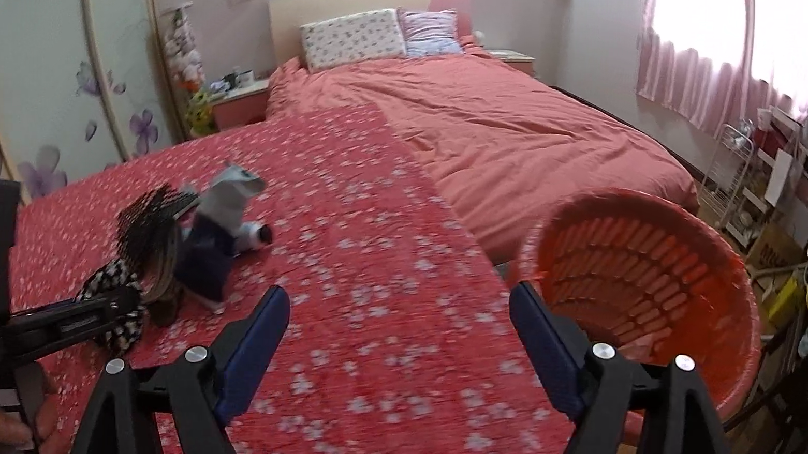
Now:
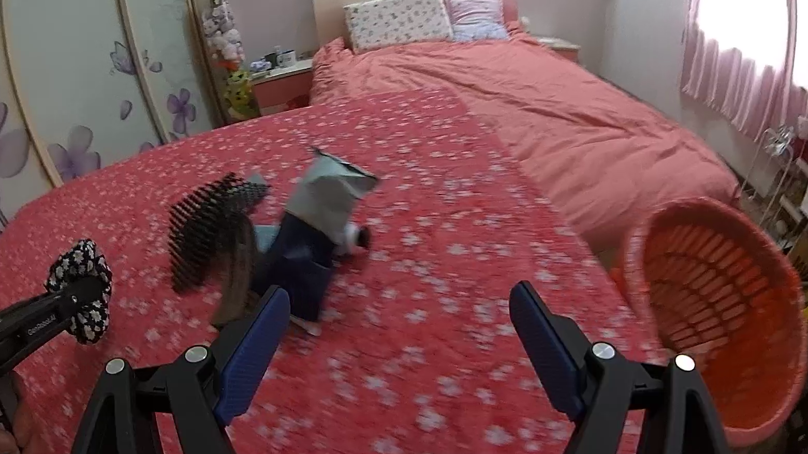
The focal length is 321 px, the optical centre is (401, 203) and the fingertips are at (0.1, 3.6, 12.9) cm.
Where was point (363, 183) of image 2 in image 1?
[252, 186]
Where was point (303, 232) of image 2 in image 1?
[208, 228]
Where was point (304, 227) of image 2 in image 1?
[209, 224]
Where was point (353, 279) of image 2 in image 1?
[256, 270]
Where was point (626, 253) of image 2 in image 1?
[523, 244]
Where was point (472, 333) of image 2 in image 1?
[346, 313]
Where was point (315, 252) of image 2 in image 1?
[218, 245]
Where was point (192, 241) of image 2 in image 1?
[135, 244]
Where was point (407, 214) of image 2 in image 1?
[308, 215]
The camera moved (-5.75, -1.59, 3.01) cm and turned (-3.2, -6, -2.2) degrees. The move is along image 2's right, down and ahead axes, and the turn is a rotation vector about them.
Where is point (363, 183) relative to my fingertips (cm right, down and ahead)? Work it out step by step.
Same point in image 1: (252, 186)
Lens distortion: too large to triangulate
Depth ~ 18.6 cm
Right of the camera = (x - centre x) * depth / focal length = (363 - 401) * 18.6 / 321 = -2.2 cm
Down from the camera = (y - centre y) * depth / focal length = (183 - 203) * 18.6 / 321 = -1.2 cm
From the fingertips = (right, down, depth) - fingertips = (-2.2, -1.2, 18.6) - (0.1, 3.6, 12.9) = (-2.3, -4.8, 5.7) cm
Between the fingers? no
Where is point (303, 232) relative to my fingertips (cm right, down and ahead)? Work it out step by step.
Same point in image 1: (208, 228)
Lens distortion: too large to triangulate
Depth ~ 18.0 cm
Right of the camera ~ -5.7 cm
Down from the camera ~ 1.7 cm
From the fingertips = (right, down, depth) - fingertips = (-5.7, 1.7, 18.0) - (0.1, 3.6, 12.9) = (-5.8, -1.9, 5.1) cm
Between the fingers? no
